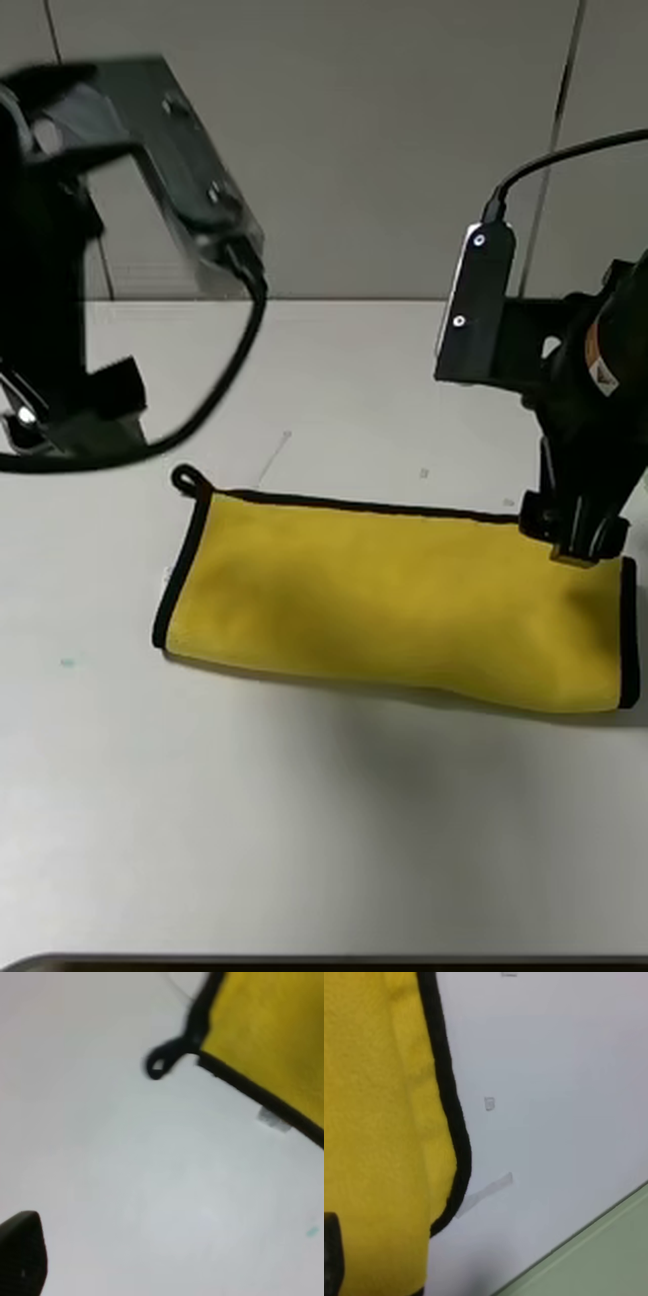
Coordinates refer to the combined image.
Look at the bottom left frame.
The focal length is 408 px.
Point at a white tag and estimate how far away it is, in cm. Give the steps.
Position in the image: (273, 1119)
Opposite edges: (259, 1112), (287, 1130)
Apparent size = √((287 − 259)² + (1130 − 1112)²) = 33 px
True size ≈ 2.5 cm
Distance = focal length × true size / apparent size = 408 × 2.5 / 33 = 30.9 cm
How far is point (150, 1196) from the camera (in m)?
0.344
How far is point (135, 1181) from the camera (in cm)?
34.7
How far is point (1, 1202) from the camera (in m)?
0.394
